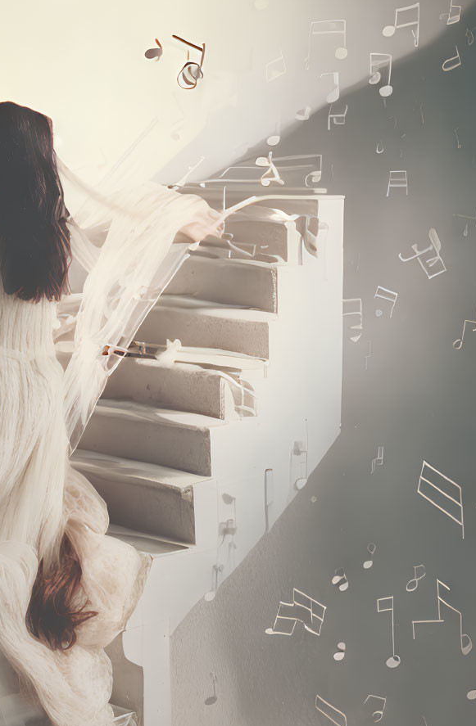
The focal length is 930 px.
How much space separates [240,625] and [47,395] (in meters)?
0.77

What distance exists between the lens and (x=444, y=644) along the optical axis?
97.5 inches

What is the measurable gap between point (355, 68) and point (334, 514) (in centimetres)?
109

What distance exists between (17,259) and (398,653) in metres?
1.42

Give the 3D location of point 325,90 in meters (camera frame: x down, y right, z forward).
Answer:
(-0.64, 0.21, 2.22)

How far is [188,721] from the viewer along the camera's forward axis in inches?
82.5

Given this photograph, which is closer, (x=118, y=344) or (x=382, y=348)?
(x=118, y=344)

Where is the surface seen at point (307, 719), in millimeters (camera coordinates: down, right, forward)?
(895, 174, 2331)

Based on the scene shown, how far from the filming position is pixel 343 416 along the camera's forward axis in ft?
7.64

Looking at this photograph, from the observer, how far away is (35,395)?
1856mm

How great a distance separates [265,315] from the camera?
2.12 meters

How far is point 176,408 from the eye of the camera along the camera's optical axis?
2.05 meters

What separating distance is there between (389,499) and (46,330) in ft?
3.40

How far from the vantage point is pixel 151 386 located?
204cm

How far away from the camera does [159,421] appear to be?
2.02m

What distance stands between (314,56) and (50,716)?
1.57 m

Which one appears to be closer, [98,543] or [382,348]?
[98,543]

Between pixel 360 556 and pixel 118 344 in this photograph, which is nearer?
pixel 118 344

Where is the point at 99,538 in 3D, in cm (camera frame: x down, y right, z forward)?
(37, -29, 194)

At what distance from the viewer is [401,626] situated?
2.43 m

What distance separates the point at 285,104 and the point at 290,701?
56.9 inches
